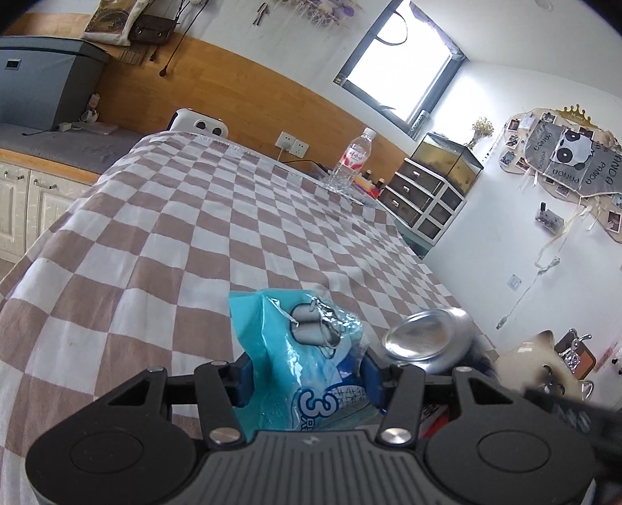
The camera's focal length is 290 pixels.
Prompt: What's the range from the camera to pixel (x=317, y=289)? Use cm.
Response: 29.3 cm

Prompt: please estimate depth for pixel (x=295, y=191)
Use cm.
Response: 60.4 cm

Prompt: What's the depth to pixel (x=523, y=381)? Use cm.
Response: 29.1 cm

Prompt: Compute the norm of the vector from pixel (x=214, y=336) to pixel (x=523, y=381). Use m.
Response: 0.373 m

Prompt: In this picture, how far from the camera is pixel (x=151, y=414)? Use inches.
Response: 2.5 in

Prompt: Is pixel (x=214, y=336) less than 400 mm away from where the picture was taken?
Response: Yep

